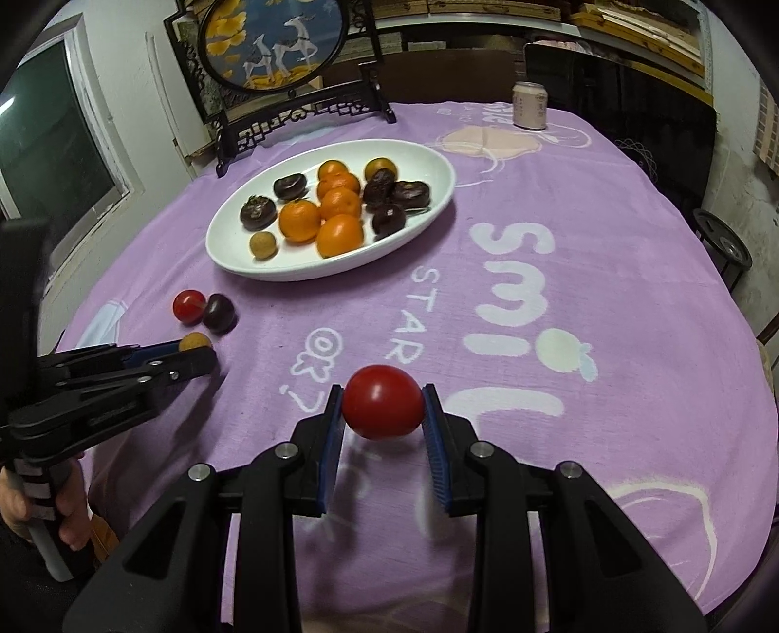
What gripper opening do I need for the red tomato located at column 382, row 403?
3.0 centimetres.
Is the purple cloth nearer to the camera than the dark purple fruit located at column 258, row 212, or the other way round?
The purple cloth.
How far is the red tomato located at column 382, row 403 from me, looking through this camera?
10.2 centimetres.
